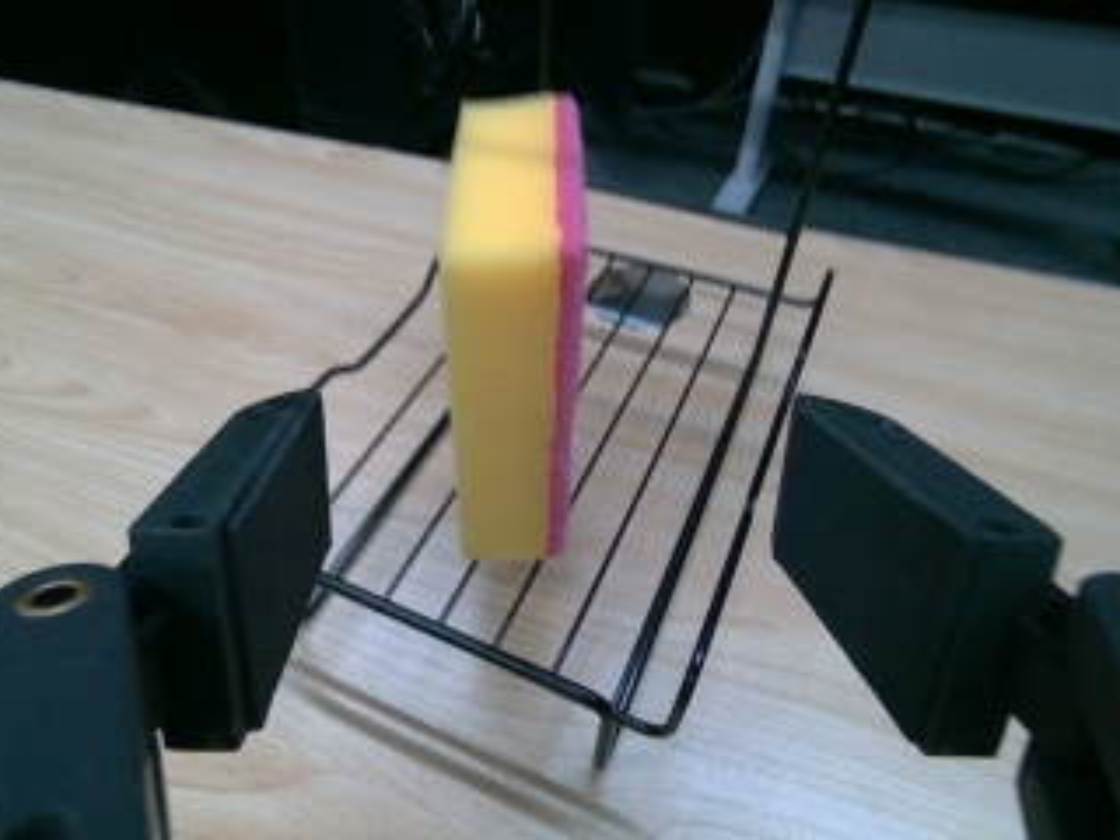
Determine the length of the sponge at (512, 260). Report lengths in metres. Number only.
0.124
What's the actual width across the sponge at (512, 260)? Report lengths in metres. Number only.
0.028
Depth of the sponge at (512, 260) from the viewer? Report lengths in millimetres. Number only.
151
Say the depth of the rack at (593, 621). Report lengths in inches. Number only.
9.8
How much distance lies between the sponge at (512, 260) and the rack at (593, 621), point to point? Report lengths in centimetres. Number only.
14.1
